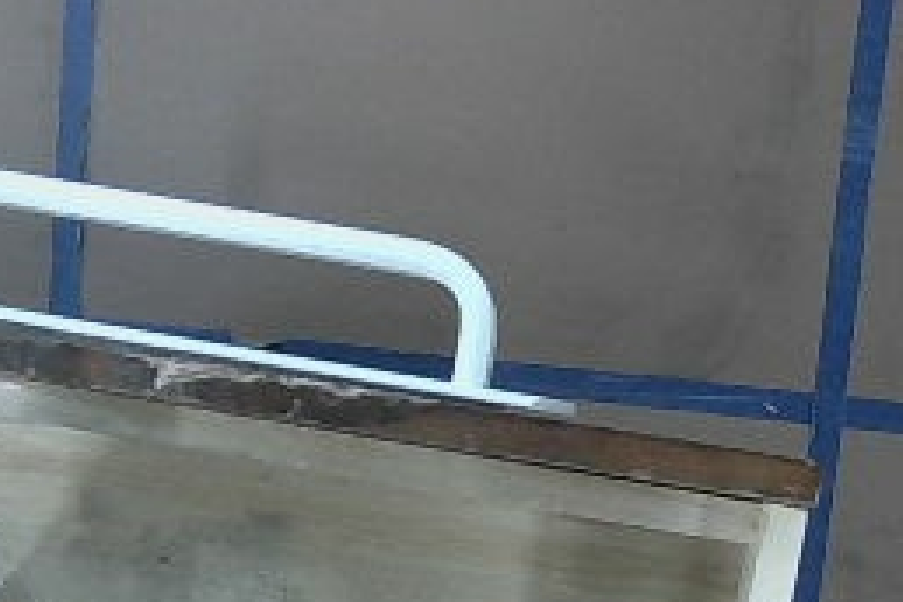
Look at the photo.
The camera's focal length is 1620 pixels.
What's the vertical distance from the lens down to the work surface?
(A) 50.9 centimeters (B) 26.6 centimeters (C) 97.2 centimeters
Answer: (A) 50.9 centimeters
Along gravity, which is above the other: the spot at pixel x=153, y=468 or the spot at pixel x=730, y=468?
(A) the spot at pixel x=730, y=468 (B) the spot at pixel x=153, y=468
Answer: (A) the spot at pixel x=730, y=468
